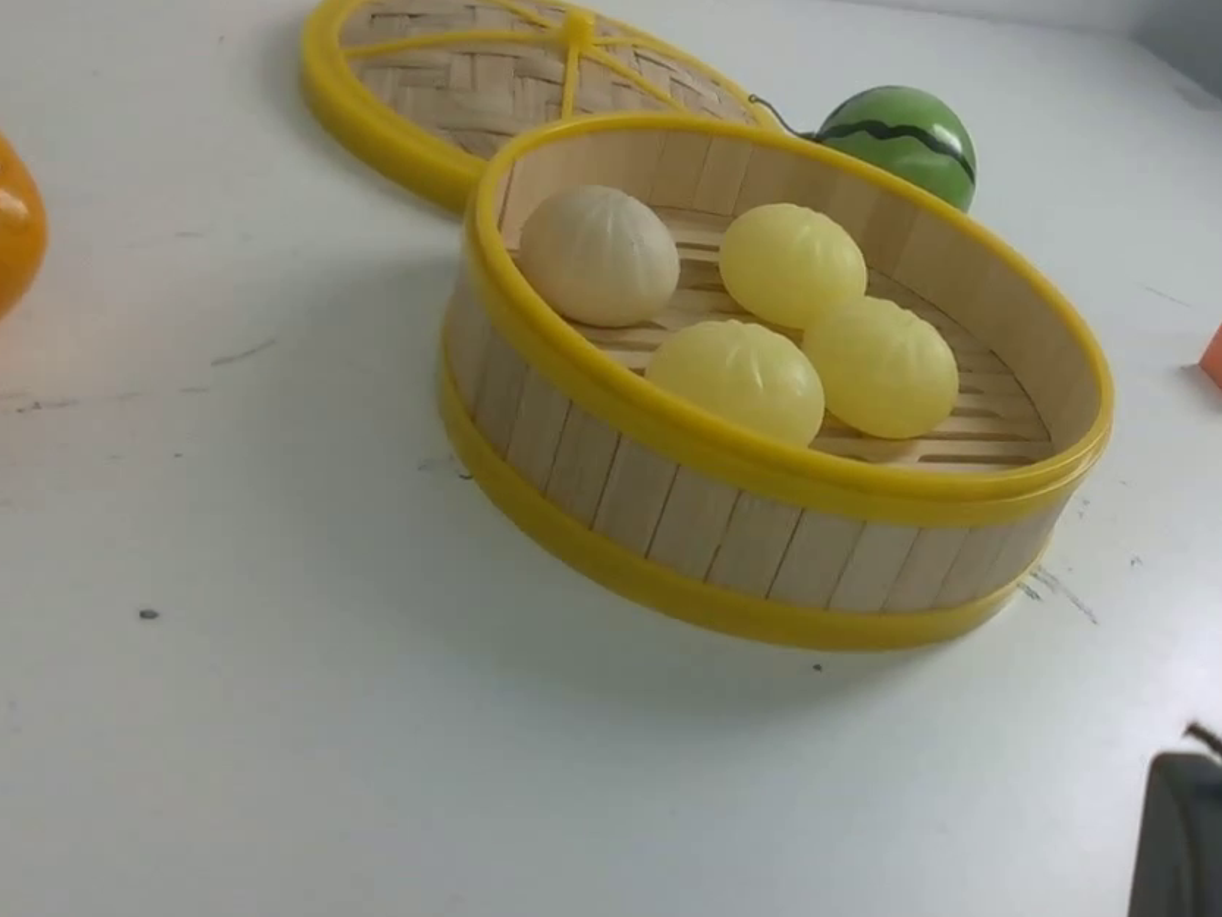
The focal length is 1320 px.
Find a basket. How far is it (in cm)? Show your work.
Position in the image: (851, 543)
Opposite edges: (466, 268), (1062, 507)
Span in pixels = sqrt((1062 - 466)**2 + (507 - 268)**2) = 642 px
Physical span ~ 19.5 cm
Distance = focal length * physical span / span in pixels = 1320 * 19.5 / 642 = 40.1 cm
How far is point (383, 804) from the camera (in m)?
0.31
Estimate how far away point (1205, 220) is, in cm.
82.7
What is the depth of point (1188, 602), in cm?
49.0
